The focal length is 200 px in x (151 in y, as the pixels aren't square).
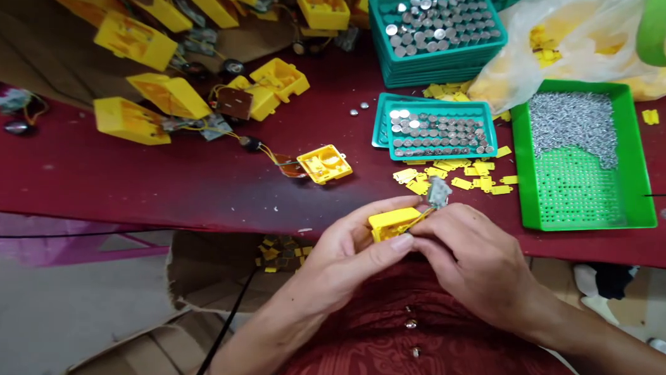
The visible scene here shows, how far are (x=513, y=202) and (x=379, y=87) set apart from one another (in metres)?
0.261

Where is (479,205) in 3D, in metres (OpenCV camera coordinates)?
(0.178, 0.028, 0.210)

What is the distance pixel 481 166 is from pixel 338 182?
180mm

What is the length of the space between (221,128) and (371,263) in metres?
0.262

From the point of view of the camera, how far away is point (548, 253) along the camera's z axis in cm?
18.0

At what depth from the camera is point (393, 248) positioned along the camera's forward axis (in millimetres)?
125

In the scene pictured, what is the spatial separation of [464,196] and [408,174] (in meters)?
0.080

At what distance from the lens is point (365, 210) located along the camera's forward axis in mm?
169

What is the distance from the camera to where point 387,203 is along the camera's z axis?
0.172 m

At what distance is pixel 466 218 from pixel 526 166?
16.1 cm

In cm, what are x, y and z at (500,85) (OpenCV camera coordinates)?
(19.2, -16.2, 20.2)

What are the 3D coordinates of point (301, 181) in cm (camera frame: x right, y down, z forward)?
(-3.3, -0.8, 26.7)

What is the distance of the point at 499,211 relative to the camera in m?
0.203

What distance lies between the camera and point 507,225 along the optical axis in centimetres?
19.9

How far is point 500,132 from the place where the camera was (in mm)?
224

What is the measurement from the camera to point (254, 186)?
28.0 cm

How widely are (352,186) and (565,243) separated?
11.33 inches

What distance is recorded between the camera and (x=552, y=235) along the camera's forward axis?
180 mm
